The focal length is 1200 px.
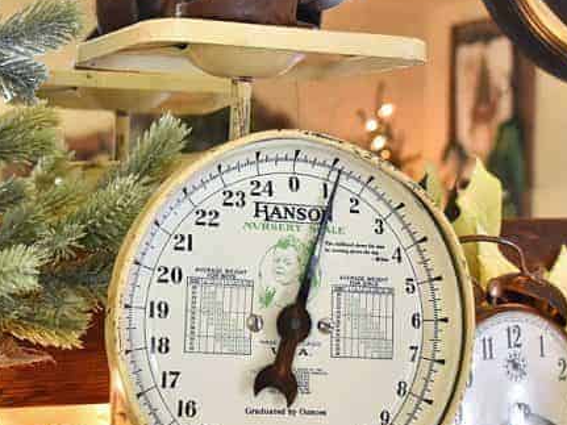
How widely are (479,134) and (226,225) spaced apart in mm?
542

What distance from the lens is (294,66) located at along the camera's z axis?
0.98 meters

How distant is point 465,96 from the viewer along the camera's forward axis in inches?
53.5

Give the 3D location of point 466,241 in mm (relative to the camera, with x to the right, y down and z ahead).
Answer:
(172, 27, 1156)

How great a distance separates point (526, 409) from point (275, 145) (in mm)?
337

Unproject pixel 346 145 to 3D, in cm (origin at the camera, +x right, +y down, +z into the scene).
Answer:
(5, -5, 92)

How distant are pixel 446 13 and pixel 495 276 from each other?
1.22 ft

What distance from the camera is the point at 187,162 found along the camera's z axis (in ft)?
3.08

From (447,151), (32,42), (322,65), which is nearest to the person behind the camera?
(32,42)

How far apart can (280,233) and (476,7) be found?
56 cm

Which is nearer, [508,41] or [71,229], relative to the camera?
[71,229]

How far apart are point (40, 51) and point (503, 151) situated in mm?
661

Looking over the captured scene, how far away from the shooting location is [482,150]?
136 cm

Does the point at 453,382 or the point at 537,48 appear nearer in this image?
the point at 453,382

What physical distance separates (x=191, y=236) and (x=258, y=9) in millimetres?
180

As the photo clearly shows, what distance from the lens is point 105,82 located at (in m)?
1.14

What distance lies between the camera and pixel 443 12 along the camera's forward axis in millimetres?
1353

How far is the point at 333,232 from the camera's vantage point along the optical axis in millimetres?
925

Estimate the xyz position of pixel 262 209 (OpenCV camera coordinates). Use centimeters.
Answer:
(-2, 0, 91)

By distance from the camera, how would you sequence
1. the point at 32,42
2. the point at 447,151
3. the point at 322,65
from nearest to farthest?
the point at 32,42 → the point at 322,65 → the point at 447,151

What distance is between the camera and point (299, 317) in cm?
91

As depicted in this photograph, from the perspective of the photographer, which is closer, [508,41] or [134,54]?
[134,54]

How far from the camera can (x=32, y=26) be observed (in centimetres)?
86
